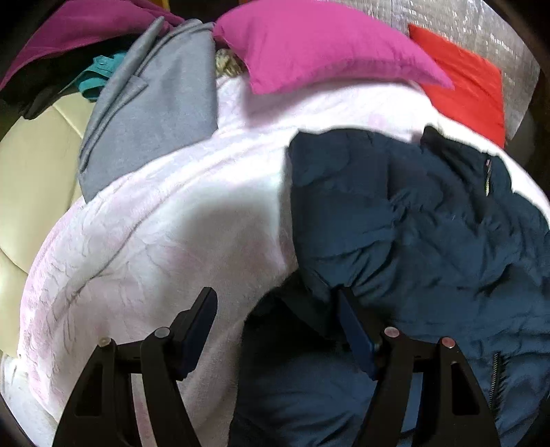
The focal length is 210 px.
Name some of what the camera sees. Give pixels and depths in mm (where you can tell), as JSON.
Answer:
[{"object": "dark navy quilted jacket", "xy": [422, 220]}, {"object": "red cushion", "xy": [471, 89]}, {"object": "cream leather seat", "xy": [34, 179]}, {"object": "magenta pillow", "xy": [327, 45]}, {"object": "pale pink fluffy blanket", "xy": [165, 240], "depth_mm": 182}, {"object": "grey garment", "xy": [154, 113], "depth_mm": 248}]

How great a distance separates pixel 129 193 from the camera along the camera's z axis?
0.227 metres

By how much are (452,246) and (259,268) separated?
140 mm

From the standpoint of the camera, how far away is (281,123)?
11.77 inches

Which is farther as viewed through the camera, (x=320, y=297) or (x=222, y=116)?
(x=222, y=116)

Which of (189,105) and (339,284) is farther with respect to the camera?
(189,105)

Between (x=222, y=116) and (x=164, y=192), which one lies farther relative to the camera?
(x=222, y=116)

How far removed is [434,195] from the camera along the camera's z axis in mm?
122

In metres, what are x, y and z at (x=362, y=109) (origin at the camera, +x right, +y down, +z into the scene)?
(0.140, -0.204, 0.277)

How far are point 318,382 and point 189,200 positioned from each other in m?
0.194

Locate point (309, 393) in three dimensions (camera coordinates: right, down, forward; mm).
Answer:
(19, 87, 92)

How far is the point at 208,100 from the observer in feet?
0.905

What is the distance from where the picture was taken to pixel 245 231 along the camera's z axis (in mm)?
180

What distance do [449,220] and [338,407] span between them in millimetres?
137

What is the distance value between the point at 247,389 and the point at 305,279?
7.9cm

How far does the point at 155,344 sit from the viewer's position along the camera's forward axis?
0.207ft

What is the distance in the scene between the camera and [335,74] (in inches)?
8.22

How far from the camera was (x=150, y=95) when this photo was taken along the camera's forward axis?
242 mm
